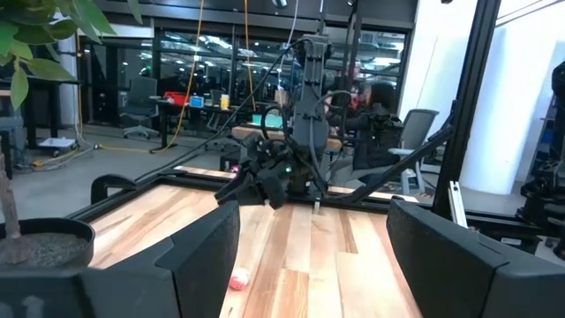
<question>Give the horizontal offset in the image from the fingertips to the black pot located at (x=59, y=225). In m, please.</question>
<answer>0.267 m to the left</answer>
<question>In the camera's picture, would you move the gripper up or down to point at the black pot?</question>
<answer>down</answer>
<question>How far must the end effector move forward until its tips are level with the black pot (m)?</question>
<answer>about 0.179 m</answer>
